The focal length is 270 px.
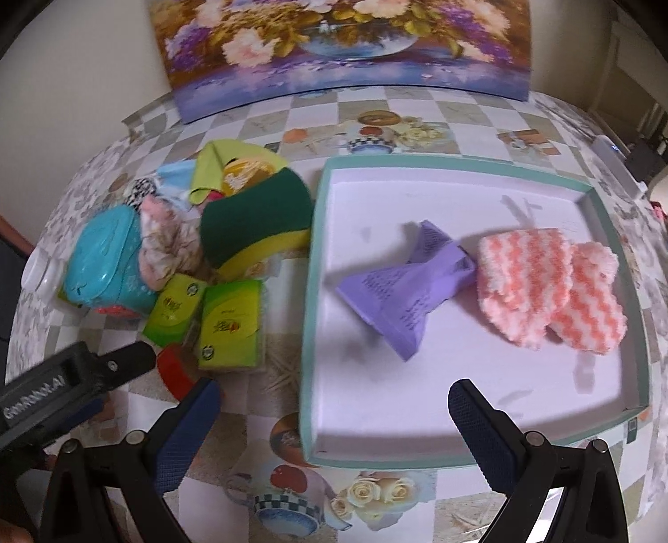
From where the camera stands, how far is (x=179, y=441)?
0.063m

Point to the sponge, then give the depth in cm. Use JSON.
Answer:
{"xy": [256, 226], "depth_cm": 20.9}

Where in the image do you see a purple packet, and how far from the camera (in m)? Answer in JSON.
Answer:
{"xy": [408, 288], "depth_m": 0.155}

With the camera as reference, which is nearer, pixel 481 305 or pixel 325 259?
pixel 481 305

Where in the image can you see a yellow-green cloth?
(221, 166)

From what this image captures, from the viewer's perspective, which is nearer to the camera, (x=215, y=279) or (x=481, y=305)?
(x=481, y=305)

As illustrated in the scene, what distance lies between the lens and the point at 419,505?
126mm

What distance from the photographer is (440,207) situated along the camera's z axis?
224mm

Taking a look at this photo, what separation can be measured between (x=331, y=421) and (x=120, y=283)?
0.186 metres

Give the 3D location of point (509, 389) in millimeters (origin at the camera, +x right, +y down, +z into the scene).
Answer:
(125, 80, 151)

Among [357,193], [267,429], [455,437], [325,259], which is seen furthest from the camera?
[357,193]

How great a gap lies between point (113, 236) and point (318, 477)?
23.1 cm

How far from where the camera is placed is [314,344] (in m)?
0.170

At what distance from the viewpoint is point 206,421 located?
0.084 m

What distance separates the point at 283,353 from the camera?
7.43 inches

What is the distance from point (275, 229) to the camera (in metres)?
0.205

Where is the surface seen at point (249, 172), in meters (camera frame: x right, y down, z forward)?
(-0.074, -0.089, 0.223)

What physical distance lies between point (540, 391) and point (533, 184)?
0.195 m

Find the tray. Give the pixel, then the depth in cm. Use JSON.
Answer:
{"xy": [416, 459], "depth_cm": 13.5}

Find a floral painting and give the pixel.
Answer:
(345, 39)

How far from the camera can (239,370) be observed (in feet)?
0.558

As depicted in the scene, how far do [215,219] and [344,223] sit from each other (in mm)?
112
